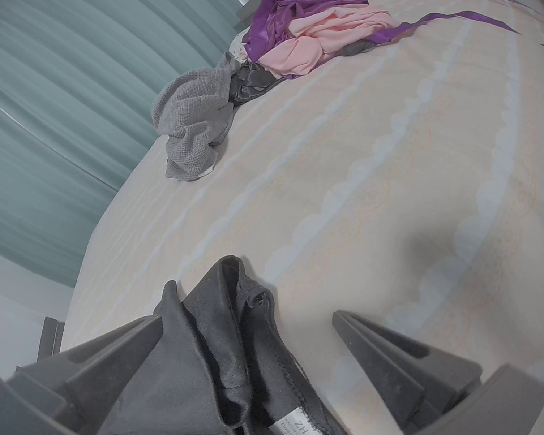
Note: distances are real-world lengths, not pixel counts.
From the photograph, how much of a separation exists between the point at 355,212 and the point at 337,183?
0.028 m

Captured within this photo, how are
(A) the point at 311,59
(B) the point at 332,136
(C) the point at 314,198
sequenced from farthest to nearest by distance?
(A) the point at 311,59, (B) the point at 332,136, (C) the point at 314,198

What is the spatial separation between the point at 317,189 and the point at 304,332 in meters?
0.096

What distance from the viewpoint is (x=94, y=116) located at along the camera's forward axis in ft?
2.813

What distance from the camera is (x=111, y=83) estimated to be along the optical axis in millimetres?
812

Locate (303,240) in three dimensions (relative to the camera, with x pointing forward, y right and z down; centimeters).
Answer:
(12.4, 2.1, 1.5)

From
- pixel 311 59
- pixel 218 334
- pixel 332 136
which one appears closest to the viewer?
pixel 218 334

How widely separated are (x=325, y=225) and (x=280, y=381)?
97 mm

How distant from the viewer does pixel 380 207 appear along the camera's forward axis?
107 mm

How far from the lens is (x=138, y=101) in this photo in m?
0.981

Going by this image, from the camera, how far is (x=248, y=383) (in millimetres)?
82

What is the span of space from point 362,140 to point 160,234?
272 mm

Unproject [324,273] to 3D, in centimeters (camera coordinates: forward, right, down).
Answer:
(10.6, 3.1, 3.2)

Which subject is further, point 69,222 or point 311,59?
point 69,222

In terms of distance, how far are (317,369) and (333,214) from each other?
0.301ft

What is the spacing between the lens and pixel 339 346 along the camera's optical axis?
0.081 meters

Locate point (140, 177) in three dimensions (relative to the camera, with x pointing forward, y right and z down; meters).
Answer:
(0.640, -0.532, -0.170)

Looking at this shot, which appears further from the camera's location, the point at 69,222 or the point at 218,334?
the point at 69,222

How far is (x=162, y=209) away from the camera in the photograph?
0.946 ft

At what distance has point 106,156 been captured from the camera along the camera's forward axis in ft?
3.425

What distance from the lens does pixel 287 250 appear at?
0.414 ft

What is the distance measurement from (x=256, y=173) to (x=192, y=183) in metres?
0.129

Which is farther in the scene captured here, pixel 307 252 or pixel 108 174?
pixel 108 174
